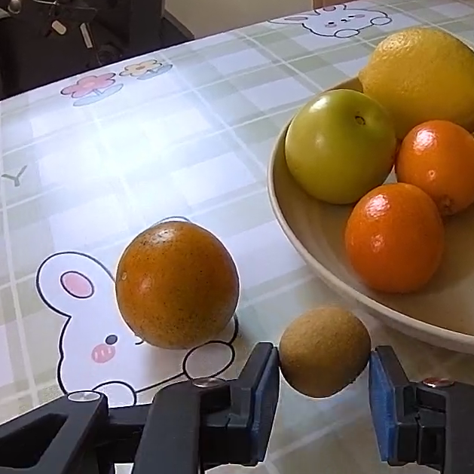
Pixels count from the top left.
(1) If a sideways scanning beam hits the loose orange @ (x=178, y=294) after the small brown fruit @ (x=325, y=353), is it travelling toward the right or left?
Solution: left
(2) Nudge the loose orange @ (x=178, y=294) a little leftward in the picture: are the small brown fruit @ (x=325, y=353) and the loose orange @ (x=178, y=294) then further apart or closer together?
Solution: further apart
